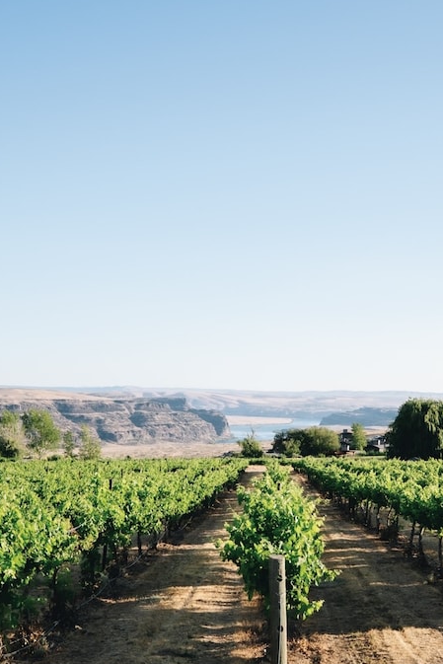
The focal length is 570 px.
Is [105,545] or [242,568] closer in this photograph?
[242,568]

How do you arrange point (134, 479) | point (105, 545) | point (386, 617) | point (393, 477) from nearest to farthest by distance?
point (386, 617) < point (105, 545) < point (134, 479) < point (393, 477)

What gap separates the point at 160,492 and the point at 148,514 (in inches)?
137

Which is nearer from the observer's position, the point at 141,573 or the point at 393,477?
the point at 141,573

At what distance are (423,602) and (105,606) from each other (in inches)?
310

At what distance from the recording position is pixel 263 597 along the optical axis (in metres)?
11.9

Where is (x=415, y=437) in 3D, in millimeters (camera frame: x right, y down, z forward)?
(21793, 12063, 61806)

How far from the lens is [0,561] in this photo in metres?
9.23

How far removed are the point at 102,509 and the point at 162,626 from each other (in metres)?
3.35

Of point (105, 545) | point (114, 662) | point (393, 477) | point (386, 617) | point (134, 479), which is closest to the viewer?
point (114, 662)

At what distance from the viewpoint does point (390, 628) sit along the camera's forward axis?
449 inches

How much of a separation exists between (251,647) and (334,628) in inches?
85.7

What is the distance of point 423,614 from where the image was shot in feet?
40.9

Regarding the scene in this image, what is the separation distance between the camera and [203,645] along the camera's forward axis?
10.7 m

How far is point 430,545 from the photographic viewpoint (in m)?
21.8

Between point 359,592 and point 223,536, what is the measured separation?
9.88m

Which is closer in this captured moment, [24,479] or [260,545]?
[260,545]

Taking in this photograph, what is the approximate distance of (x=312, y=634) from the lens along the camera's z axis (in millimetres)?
11329

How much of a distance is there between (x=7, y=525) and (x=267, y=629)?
18.7 feet

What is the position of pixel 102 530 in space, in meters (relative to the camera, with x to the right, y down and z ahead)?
(-3.03, 5.10, 14.21)

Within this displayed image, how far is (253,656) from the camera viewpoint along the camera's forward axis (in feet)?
33.0

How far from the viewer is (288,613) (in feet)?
35.9

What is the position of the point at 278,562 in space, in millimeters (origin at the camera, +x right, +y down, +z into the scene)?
(857, 3485, 8203)
